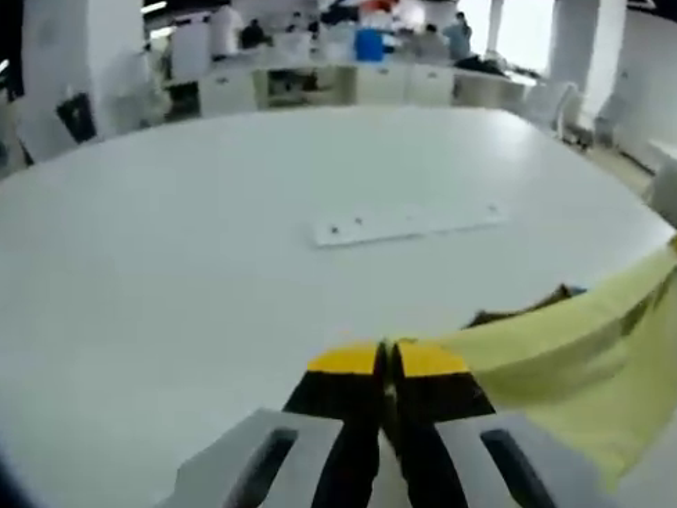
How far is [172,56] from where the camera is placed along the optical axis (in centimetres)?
147.5

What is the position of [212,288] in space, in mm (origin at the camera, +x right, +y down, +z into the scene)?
(-132, 38, 287)

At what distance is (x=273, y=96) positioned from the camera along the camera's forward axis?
3.78m

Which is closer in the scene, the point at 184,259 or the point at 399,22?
the point at 184,259

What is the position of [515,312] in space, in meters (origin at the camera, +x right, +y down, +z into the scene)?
(0.171, 0.063, 0.250)

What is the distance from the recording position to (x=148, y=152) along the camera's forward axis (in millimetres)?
581

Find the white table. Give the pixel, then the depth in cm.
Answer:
(208, 254), 32.5 cm

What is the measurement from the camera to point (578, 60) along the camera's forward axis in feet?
7.64

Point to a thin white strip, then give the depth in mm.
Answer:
[409, 226], 358 mm

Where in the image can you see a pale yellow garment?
[582,350]

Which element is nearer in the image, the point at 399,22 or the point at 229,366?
the point at 229,366

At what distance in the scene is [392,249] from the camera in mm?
328

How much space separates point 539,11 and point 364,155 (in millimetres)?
5508

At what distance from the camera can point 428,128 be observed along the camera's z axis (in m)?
0.65

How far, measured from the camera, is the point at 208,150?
56.3 centimetres

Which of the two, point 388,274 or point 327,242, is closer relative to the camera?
point 388,274

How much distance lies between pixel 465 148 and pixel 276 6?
252.20 inches

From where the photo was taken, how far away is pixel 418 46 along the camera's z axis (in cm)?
307.8

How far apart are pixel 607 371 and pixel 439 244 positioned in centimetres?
23.7

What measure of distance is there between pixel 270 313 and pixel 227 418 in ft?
0.35
